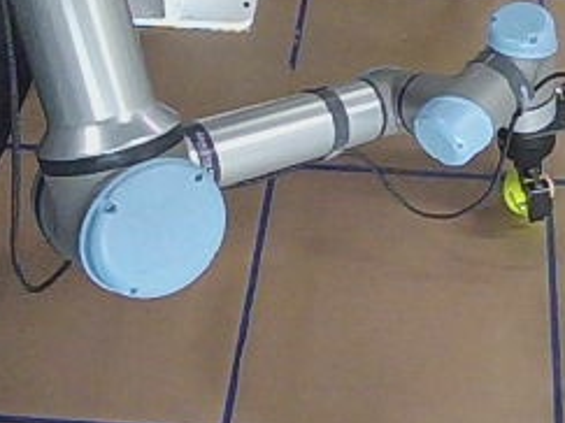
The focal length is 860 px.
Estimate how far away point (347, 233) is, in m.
1.183
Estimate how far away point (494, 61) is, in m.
0.936
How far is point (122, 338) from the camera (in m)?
1.092
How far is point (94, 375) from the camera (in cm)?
106.4
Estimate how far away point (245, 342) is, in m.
1.090
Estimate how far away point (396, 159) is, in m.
1.258
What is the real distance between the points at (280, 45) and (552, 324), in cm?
63.2
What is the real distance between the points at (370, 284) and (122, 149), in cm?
54.1
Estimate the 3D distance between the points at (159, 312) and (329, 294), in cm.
22.1
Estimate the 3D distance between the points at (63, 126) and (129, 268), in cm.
11.9
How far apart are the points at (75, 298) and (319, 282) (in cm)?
32.0
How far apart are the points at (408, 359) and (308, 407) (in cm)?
13.8
